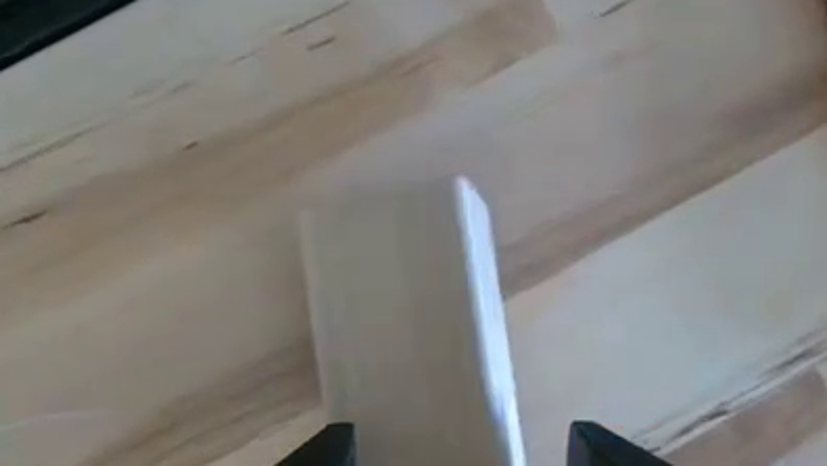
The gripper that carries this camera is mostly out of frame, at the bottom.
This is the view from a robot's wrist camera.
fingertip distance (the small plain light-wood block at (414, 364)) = 0.7in
